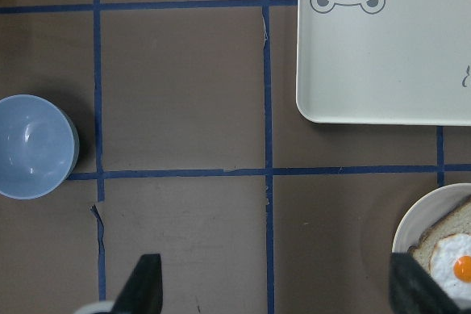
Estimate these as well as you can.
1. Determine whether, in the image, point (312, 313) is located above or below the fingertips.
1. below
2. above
1. below
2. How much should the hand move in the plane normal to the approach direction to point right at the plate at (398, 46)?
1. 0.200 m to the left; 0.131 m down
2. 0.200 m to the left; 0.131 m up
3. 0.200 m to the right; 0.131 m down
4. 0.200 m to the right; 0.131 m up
4. 0.200 m to the right; 0.131 m up
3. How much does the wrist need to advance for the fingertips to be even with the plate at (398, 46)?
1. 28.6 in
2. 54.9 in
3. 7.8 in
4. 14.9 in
4. 14.9 in
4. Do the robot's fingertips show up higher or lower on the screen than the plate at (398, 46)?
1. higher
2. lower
2. lower
